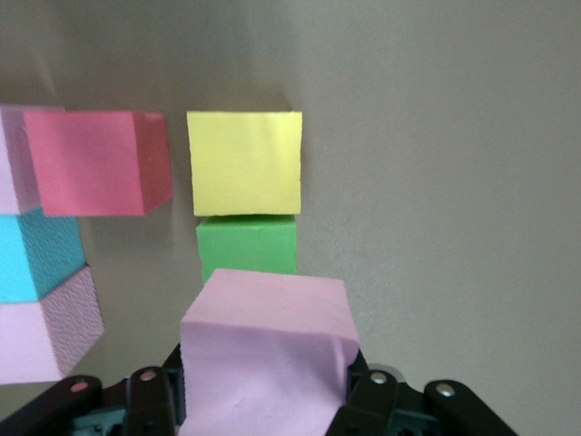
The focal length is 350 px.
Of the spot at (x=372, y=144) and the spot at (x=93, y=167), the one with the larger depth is the spot at (x=372, y=144).
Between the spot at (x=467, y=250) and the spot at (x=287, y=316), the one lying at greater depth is the spot at (x=467, y=250).
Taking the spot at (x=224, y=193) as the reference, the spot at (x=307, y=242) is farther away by 3 inches.
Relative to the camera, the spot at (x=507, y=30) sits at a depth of 9 inches.
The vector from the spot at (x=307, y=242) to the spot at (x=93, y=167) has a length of 6 inches.
